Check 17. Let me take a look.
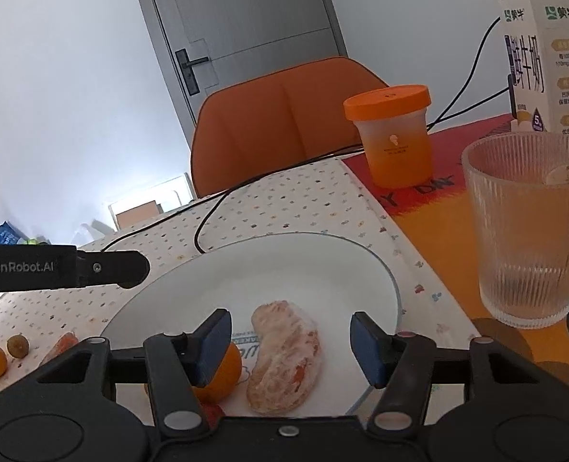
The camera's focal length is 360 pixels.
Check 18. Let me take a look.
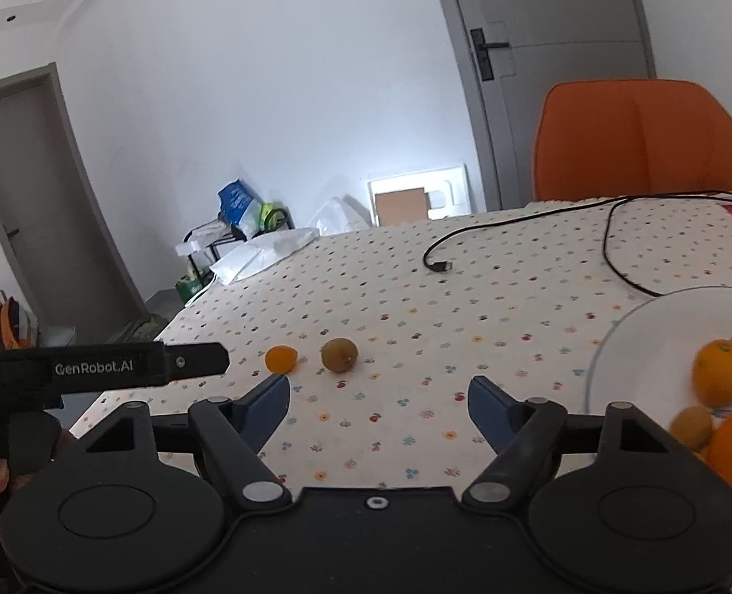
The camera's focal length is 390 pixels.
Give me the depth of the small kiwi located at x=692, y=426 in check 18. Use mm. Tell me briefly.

Roughly 131 millimetres.

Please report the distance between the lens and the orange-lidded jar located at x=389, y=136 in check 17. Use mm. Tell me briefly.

374 millimetres, roughly.

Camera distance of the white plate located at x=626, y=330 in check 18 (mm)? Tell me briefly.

Estimated at 191 millimetres.

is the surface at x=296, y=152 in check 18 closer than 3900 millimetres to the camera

yes

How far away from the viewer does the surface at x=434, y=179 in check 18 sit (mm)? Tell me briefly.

I'd say 1683 millimetres.

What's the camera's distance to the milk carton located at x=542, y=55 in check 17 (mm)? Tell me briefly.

230 millimetres or so.

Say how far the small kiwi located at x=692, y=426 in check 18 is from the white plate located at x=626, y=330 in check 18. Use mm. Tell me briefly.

Roughly 75 millimetres in a straight line.

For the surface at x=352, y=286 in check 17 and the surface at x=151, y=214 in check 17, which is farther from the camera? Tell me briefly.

the surface at x=151, y=214 in check 17

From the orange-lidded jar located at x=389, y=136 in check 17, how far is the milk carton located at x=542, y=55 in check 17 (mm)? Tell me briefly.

approx 192 millimetres

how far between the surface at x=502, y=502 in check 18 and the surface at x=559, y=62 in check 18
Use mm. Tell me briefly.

Roughly 1737 millimetres.

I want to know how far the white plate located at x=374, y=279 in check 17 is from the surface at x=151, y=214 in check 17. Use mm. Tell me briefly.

Around 1734 millimetres.

